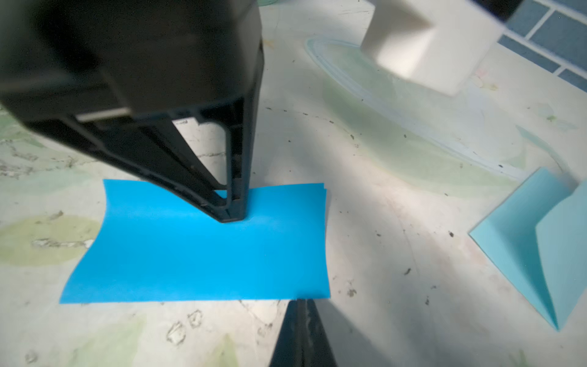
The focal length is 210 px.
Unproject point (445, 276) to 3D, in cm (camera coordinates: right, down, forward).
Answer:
(8.7, 4.7, 12.1)

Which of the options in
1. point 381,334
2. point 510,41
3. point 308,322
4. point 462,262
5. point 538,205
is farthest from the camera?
point 510,41

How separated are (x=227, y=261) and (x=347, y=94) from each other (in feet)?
0.562

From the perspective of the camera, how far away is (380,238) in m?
0.127

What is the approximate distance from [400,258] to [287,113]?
0.424 feet

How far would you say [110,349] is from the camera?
3.37 inches

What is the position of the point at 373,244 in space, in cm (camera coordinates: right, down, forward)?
(4.6, 3.1, 12.4)

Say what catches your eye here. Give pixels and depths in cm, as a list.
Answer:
- rectangle (196, 254): 10.7 cm
- pale blue folded sheet (540, 242): 14.1 cm

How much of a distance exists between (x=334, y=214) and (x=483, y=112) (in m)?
0.210

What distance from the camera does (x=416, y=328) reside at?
0.344ft

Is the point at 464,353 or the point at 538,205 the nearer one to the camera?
the point at 464,353

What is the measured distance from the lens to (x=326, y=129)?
0.168m

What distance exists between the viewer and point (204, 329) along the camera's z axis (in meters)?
0.093

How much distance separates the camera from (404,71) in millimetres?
63

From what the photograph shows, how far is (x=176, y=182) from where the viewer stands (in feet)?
0.289

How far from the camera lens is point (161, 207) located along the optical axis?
11.6 centimetres

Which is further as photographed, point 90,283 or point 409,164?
point 409,164

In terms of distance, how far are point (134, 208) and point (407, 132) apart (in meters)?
0.206
